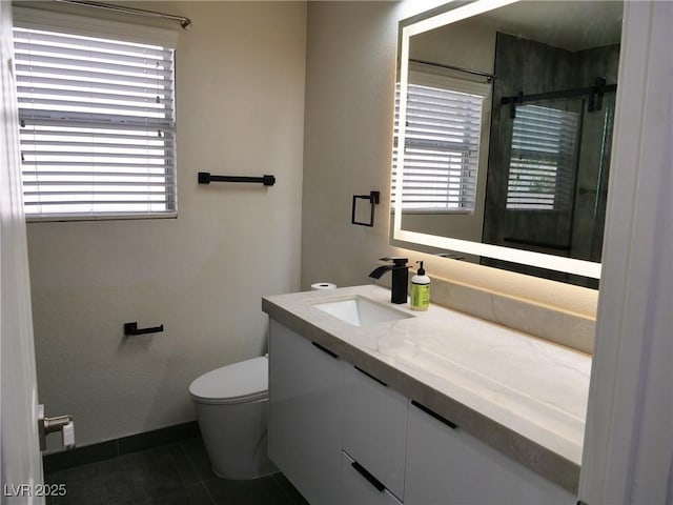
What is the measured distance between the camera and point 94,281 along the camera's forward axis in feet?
7.66

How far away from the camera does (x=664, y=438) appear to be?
18.9 inches

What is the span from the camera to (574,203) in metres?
1.46

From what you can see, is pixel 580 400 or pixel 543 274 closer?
pixel 580 400

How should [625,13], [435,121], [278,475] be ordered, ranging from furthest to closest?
1. [278,475]
2. [435,121]
3. [625,13]

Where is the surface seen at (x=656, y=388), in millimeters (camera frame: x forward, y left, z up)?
(468, -296, -126)

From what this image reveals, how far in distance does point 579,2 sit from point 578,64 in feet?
0.60

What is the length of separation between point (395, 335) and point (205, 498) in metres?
1.28

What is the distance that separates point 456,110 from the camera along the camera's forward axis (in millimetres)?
1884

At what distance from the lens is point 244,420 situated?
2.21 m

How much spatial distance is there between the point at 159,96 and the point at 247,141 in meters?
0.46

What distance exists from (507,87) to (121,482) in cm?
230

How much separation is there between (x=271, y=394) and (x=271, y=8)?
74.2 inches

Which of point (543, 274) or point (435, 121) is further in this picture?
point (435, 121)

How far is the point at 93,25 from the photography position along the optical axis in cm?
216

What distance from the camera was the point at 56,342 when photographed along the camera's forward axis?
2291mm

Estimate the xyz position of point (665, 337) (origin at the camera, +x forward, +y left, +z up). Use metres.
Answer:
(0.45, -0.29, -0.08)

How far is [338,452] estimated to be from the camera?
1.58 meters

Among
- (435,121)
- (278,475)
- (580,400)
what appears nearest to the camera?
(580,400)

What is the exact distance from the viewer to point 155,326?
250cm

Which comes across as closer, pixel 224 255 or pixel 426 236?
pixel 426 236

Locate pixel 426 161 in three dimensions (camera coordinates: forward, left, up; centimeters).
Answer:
(204, -36, 37)

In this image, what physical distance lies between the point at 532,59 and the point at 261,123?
1438 mm
